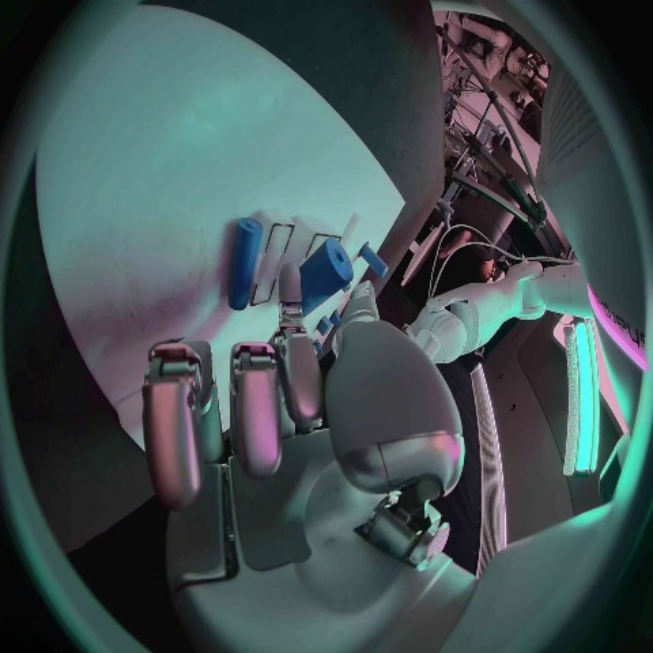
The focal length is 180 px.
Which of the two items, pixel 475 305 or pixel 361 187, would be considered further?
pixel 475 305

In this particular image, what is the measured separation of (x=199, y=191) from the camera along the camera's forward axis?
65 mm

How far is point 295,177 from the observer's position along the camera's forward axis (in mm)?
103

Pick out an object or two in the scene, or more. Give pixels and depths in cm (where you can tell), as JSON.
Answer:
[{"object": "blue cylinder", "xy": [242, 260], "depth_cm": 10.1}, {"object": "blue block", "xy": [327, 268]}]

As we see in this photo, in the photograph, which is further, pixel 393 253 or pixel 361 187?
pixel 393 253

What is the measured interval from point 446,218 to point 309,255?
4.365 feet

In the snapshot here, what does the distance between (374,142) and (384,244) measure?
0.221 metres

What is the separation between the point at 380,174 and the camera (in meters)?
0.169

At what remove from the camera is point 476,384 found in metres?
2.152

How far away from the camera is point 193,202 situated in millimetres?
67

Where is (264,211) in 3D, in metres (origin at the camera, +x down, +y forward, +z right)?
(-0.057, 0.103, -0.036)

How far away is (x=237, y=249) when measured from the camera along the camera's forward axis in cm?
9.8

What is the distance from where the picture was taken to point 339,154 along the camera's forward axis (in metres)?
0.114

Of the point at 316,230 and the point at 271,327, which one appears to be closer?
the point at 316,230

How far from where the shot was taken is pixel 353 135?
0.359ft

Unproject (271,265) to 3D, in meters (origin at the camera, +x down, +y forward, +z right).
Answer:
(-0.034, 0.123, -0.035)

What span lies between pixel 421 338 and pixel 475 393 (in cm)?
285.1

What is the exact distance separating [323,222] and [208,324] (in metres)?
0.116
